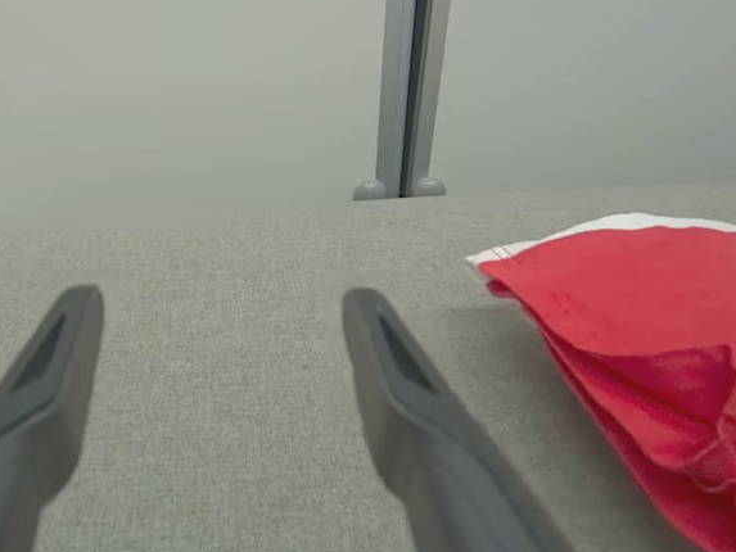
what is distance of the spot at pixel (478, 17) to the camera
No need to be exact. I'd say 68 cm.
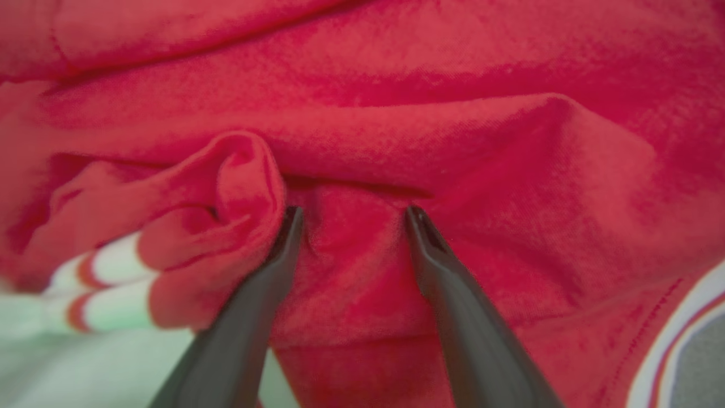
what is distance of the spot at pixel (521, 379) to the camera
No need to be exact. I'd say 5 cm.
